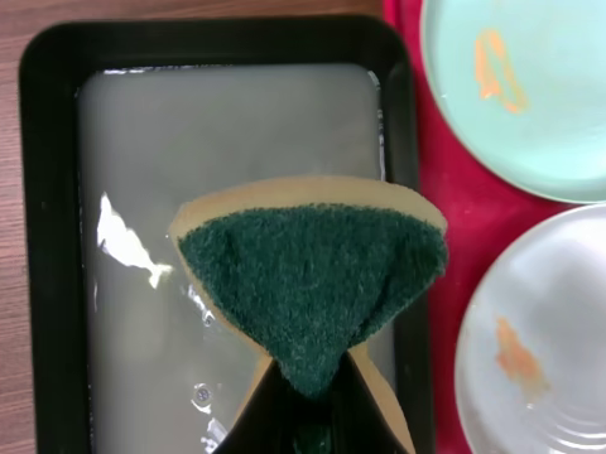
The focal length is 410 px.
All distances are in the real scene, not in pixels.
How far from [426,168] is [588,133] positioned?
0.340 feet

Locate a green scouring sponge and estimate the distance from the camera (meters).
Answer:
[308,284], 0.074 meters

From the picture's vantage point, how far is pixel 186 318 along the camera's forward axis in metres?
0.232

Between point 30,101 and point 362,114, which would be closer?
point 30,101

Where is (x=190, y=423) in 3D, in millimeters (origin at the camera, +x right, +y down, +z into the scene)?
(-63, 110, 230)

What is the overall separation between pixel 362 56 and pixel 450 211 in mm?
102

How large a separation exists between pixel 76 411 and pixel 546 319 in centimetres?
26.5

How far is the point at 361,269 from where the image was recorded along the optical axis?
75 millimetres

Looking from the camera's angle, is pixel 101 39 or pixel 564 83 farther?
pixel 564 83

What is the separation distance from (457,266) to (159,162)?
7.15 inches

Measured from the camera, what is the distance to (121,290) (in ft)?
0.757

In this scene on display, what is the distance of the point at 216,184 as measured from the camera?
0.765 feet

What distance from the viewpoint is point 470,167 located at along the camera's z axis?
24.0 centimetres

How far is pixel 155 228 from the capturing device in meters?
0.232

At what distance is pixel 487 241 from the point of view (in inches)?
9.39

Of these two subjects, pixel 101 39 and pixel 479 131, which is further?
pixel 479 131

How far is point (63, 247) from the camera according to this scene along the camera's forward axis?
21.3 cm

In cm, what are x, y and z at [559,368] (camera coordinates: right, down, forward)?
(15.2, 8.4, 23.6)
